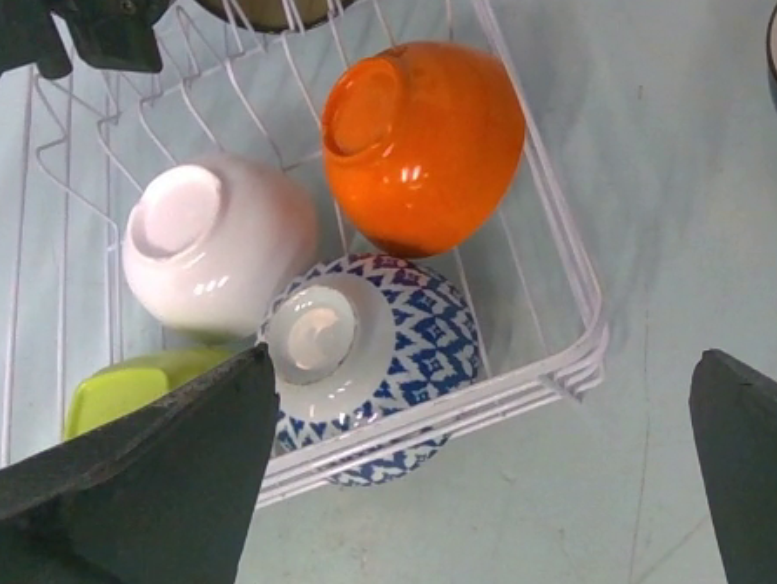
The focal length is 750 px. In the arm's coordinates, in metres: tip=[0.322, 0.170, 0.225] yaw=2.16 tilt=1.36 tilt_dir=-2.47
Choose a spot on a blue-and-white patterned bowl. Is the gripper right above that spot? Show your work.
Blue-and-white patterned bowl: at (366, 333)
Going straight down, the gripper lands at: (651, 519)
Gap right in the image ≈ -0.104 m
Gap up in the image ≈ 0.072 m
Image right, in the arm's axes = (cos(yaw), sin(yaw)) = (cos(2.16), sin(2.16)) = (-0.556, 0.831)
Image up, in the arm's axes = (-sin(yaw), cos(yaw)) = (-0.831, -0.556)
Move = gap right × image right + gap up × image up = -0.104 × (-0.556, 0.831) + 0.072 × (-0.831, -0.556) = (-0.002, -0.126) m
New position = tip + move = (0.322, 0.170) + (-0.002, -0.126) = (0.320, 0.044) m
Length of the move = √((-0.002)² + (-0.126)²) = 0.126 m
Lined up (within 0.02 m)? 0.126 ≥ 0.02, so no
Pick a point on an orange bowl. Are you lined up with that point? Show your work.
Orange bowl: at (424, 114)
Going straight down, the gripper lands at: (651, 519)
Gap right in the image ≈ -0.073 m
Gap up in the image ≈ 0.170 m
Image right, in the arm's axes = (cos(yaw), sin(yaw)) = (cos(2.16), sin(2.16)) = (-0.556, 0.831)
Image up, in the arm's axes = (-sin(yaw), cos(yaw)) = (-0.831, -0.556)
Move = gap right × image right + gap up × image up = -0.073 × (-0.556, 0.831) + 0.170 × (-0.831, -0.556) = (-0.101, -0.155) m
New position = tip + move = (0.322, 0.170) + (-0.101, -0.155) = (0.221, 0.015) m
Length of the move = √((-0.101)² + (-0.155)²) = 0.185 m
Lined up (within 0.02 m)? 0.185 ≥ 0.02, so no
